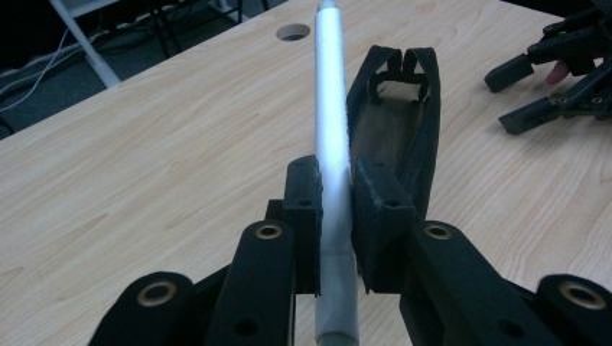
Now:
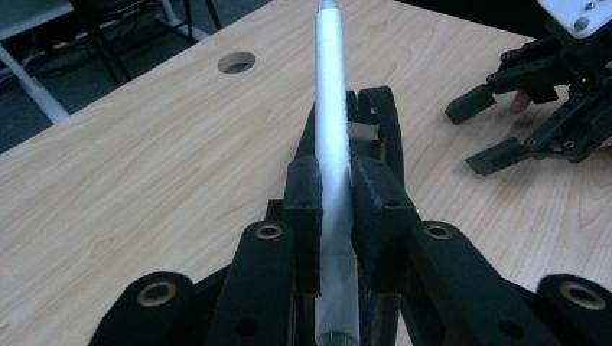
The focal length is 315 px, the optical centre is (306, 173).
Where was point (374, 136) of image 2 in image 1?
[415, 96]
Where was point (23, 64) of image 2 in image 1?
[90, 40]
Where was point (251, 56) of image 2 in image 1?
[307, 28]
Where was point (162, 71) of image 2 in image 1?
[227, 36]
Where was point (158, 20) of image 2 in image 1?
[210, 7]
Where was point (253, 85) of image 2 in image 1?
[307, 51]
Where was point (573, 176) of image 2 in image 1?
[602, 141]
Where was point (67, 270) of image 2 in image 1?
[150, 180]
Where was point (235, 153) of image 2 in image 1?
[290, 104]
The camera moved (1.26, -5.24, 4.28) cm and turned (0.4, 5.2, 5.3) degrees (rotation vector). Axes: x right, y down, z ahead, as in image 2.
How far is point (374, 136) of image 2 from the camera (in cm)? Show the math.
Match in image 1: (415, 96)
Lens distortion: small
With the camera's turn undone = (415, 96) rotated by (-0.4, -5.2, -5.3) degrees = (377, 92)
Shift in y = 92 − 136 = -44 px
Pixels from centre = 92 − 173 = -81 px
Depth = (focal length × move down − pixels from centre × move ahead) / shift = (315 × (-5.24) − (-81) × 4.28) / (-44) = (-1650.6 − (-346.68)) / (-44) = -1303.92 / (-44) = 29.6 cm
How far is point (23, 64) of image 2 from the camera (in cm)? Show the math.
Match in image 1: (90, 40)
Lens distortion: small
With the camera's turn undone = (90, 40) rotated by (-0.4, -5.2, -5.3) degrees = (33, 56)
Shift in x = 33 − 23 = 10 px
Pixels from centre = 33 − 306 = -273 px
Depth = (focal length × move right − pixels from centre × move ahead) / shift = (315 × 1.26 − (-273) × 4.28) / 10 = (396.9 − (-1168.44)) / 10 = 1565.34 / 10 = 156.5 cm
